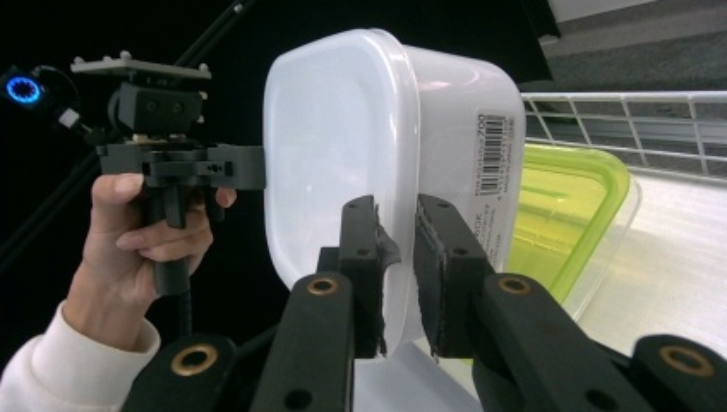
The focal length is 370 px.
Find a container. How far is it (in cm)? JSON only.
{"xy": [395, 124], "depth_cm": 10.6}
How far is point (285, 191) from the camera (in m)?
0.202
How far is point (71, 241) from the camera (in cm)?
98.1
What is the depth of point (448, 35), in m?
1.387
